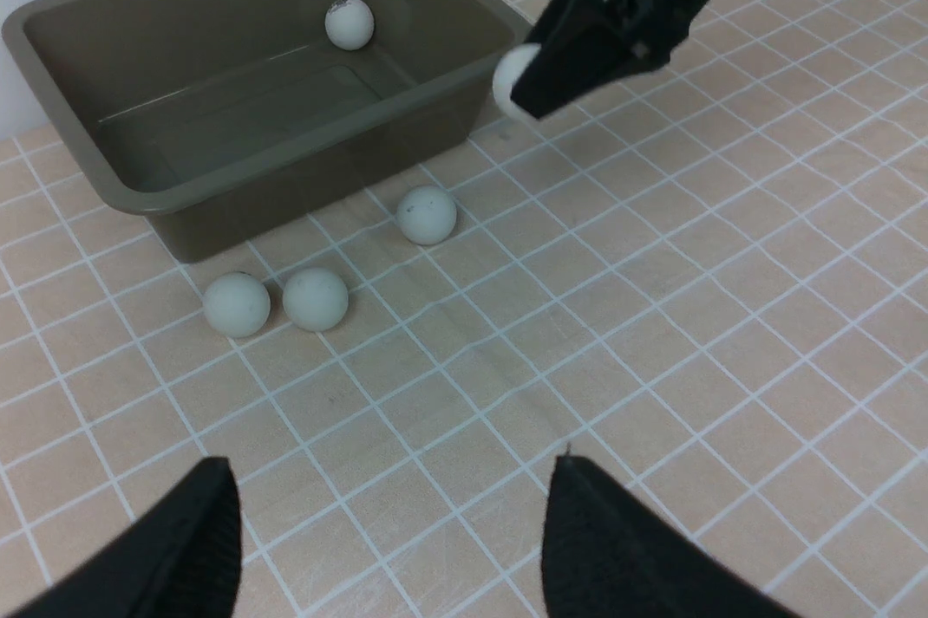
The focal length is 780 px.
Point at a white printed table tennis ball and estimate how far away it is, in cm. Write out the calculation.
Location: (236, 295)
Opposite edges: (207, 288), (265, 321)
Size in pixels = sqrt((265 - 207)**2 + (321 - 288)**2) = 67 px
True size ~ 3.9 cm
Depth = focal length * true size / size in pixels = 780 * 3.9 / 67 = 45.4 cm
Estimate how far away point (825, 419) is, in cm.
45.8
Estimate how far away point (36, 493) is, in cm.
42.1
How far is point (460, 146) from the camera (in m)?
0.593
